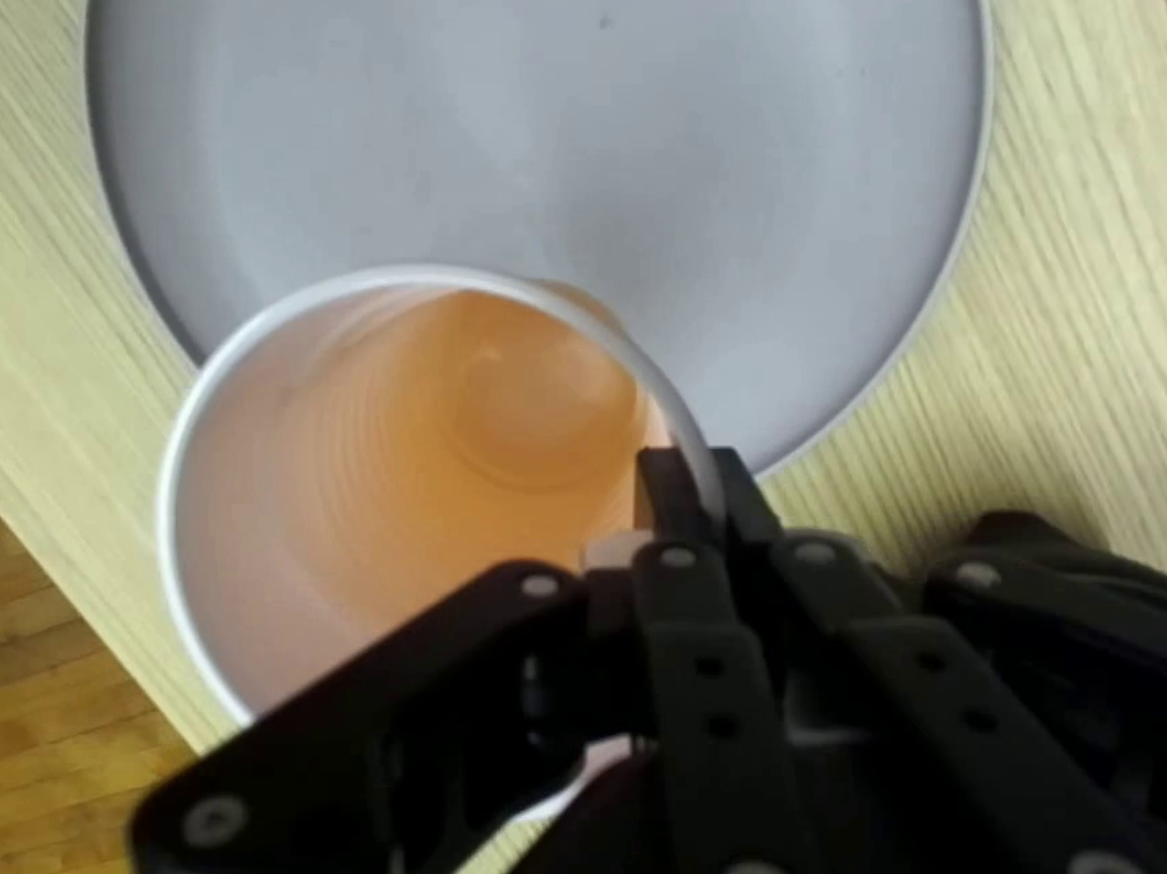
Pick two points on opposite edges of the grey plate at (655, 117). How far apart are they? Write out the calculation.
Real size: about 26.6 cm
Opposite edges: (108, 201), (971, 201)
Apparent size = 971 - 108 = 863 px
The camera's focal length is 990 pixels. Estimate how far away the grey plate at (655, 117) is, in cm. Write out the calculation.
Depth = focal length * real size / apparent size = 990 * 26.6 / 863 = 30.5 cm
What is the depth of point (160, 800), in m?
0.088
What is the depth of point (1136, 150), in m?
0.275
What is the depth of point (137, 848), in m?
0.082
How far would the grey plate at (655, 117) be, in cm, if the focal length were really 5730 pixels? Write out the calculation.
Depth = focal length * real size / apparent size = 5730 * 26.6 / 863 = 176.6 cm
